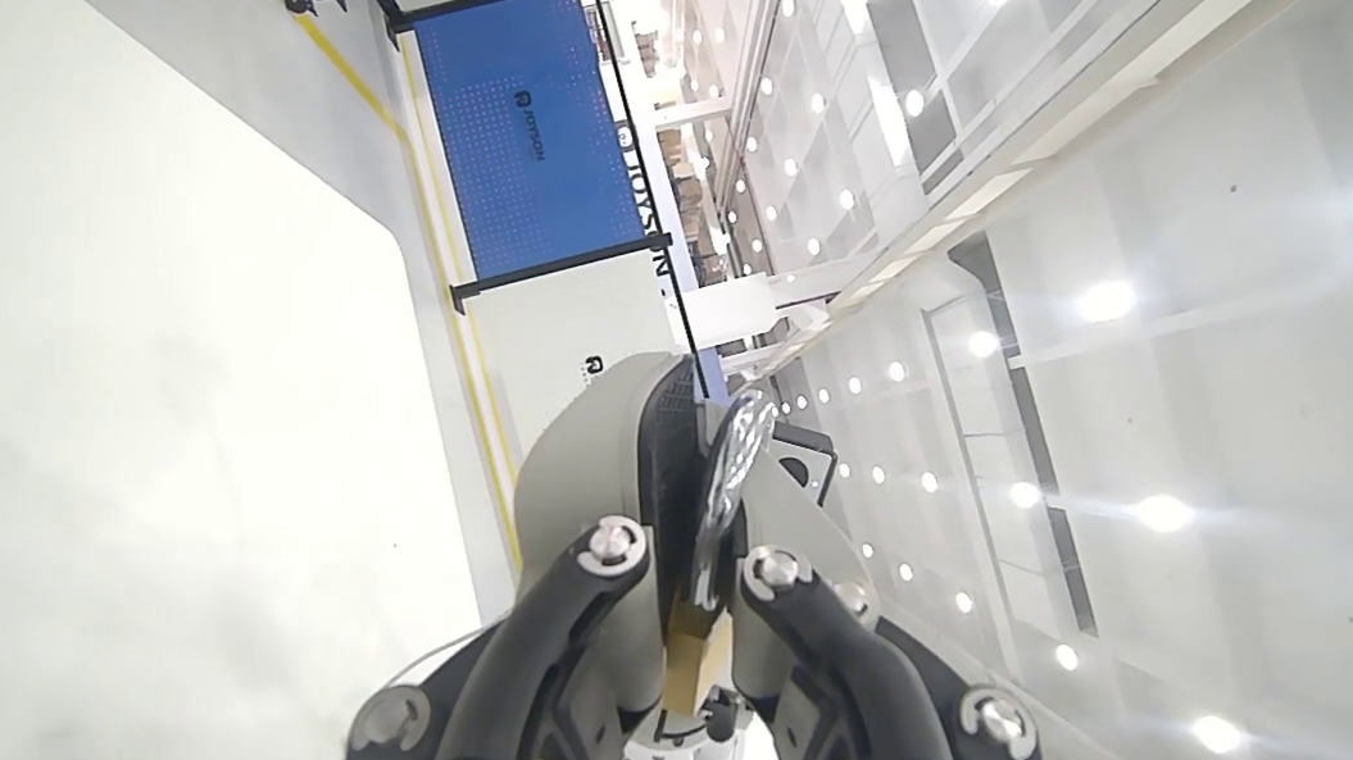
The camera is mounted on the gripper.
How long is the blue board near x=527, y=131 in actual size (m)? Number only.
1.27
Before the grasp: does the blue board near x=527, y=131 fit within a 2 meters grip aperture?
Yes
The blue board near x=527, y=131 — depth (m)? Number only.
2.95
